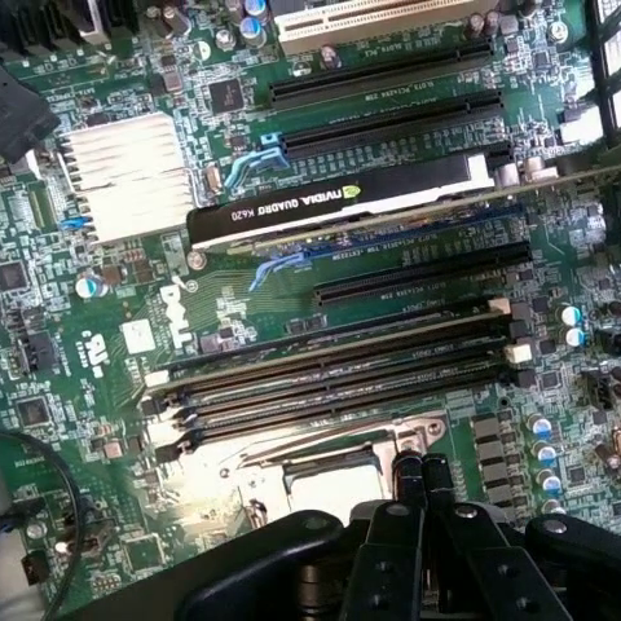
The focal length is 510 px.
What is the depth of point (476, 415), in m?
0.223
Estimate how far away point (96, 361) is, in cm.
21.6
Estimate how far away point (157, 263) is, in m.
0.211
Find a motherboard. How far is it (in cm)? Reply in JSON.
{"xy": [186, 307], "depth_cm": 21.4}
